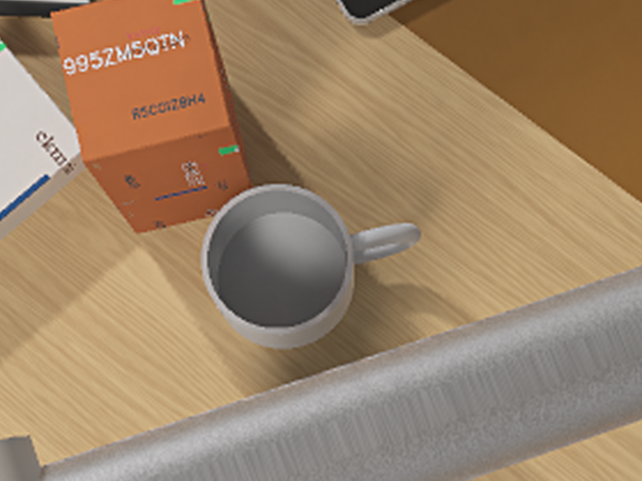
Query: Which is nearer to the camera, would you say: the spot at (x=113, y=150) or the mug at (x=288, y=263)?
Result: The spot at (x=113, y=150)
Query: I want to know how far the spot at (x=153, y=182) is from the camera. A rough figure will do.
Result: 996 millimeters
Query: what depth is the spot at (x=590, y=417) at
A rough figure will do.
Result: 630 millimeters
Query: At what distance from the camera does the spot at (x=479, y=348) appear? A rough figure will do.
Result: 623 millimeters
Query: How far is the spot at (x=332, y=309) from where the picture was taken? A rough figure will do.
Result: 1041 millimeters
Query: Is the spot at (x=585, y=475) less than 500 millimeters away from where the picture was taken?
Result: No
Query: What depth does the camera see the spot at (x=54, y=136) at? A rough figure will do.
Result: 1098 millimeters
Query: I need the actual distance from the spot at (x=479, y=348) to the mug at (x=288, y=263), not the on-screen one. A rough figure will do.
Result: 502 millimeters
